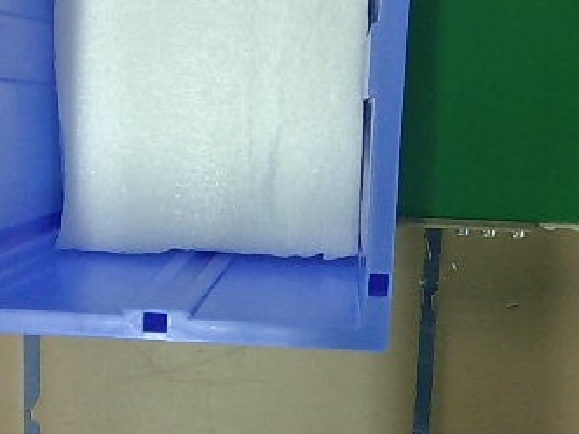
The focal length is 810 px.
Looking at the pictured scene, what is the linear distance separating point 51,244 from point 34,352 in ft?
0.286

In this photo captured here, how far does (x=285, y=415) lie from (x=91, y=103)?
0.715ft

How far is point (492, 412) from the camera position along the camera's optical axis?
1.608ft

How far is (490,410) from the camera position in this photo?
1.607 feet

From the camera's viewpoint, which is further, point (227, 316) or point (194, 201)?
point (194, 201)

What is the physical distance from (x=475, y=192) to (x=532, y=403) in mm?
164

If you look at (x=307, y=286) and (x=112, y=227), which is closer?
(x=307, y=286)

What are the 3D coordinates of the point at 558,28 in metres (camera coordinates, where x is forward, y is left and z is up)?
(0.387, -0.132, 0.092)

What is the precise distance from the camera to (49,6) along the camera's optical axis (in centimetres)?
44.2

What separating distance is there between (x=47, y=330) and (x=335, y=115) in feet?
0.606

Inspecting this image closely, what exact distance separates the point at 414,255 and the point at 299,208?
0.081 metres

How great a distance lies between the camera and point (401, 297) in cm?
48.4

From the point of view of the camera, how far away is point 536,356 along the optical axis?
483 mm

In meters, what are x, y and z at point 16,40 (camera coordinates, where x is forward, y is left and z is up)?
(0.405, 0.133, 0.086)

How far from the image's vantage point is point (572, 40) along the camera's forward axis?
1.272ft

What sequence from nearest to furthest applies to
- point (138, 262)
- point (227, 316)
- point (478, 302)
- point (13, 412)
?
point (227, 316) < point (138, 262) < point (478, 302) < point (13, 412)

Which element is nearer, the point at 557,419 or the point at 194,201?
the point at 194,201

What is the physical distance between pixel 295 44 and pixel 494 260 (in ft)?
0.569

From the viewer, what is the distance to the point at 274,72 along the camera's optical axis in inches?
17.22

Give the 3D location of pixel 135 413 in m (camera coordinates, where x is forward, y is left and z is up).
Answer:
(0.506, 0.095, -0.121)

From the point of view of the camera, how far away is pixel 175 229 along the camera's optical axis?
453mm

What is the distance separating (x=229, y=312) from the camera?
36.2 centimetres

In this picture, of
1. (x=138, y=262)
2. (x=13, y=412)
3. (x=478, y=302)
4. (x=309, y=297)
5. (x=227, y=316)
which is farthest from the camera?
(x=13, y=412)
